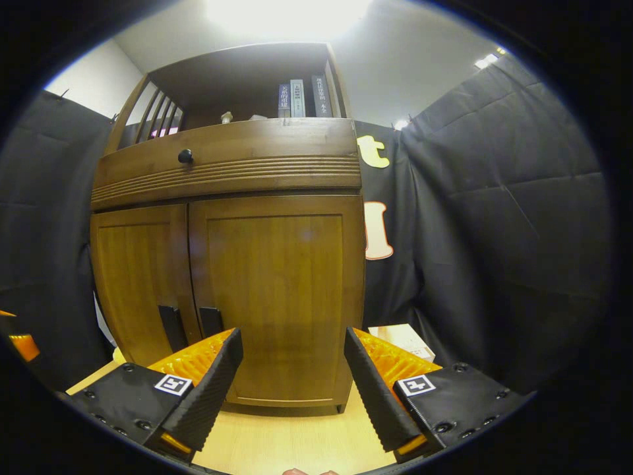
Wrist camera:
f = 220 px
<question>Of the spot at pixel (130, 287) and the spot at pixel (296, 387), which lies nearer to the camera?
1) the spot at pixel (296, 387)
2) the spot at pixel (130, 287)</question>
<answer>2</answer>
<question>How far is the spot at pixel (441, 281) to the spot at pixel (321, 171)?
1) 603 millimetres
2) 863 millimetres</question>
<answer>2</answer>
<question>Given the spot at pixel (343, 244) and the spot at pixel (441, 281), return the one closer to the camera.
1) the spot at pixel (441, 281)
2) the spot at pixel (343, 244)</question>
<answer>2</answer>
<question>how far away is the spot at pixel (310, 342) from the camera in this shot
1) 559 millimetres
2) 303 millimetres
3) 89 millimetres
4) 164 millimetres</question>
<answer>2</answer>
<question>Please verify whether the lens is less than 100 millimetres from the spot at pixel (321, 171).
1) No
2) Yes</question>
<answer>1</answer>
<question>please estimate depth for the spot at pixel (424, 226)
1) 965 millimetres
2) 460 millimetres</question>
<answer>1</answer>
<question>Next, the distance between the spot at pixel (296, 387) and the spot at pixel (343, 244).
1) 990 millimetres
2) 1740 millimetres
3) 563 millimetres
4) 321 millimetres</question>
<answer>4</answer>
